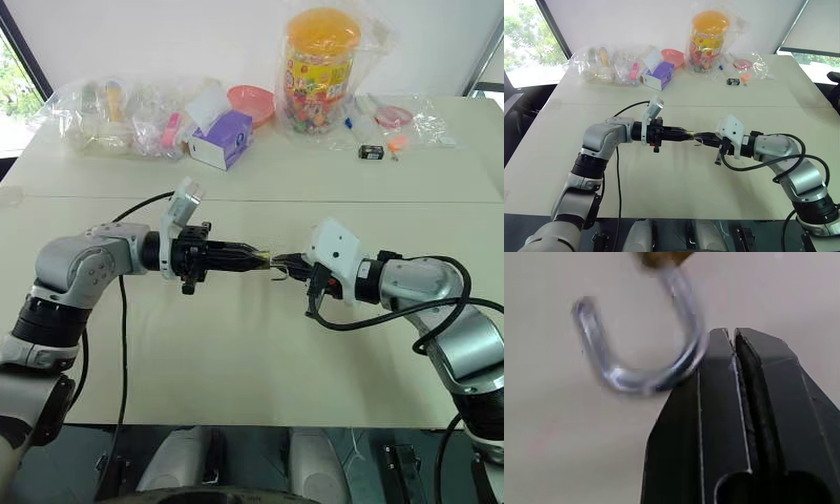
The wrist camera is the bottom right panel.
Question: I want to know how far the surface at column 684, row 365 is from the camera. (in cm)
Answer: 7.7 centimeters

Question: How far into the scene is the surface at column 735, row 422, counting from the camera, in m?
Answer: 0.067 meters

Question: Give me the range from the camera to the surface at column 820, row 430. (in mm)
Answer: 65 millimeters

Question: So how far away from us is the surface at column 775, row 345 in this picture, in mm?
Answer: 81 millimeters

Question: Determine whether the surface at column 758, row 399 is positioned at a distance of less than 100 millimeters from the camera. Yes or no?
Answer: yes

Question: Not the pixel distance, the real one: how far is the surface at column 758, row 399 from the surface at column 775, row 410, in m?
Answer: 0.004 meters

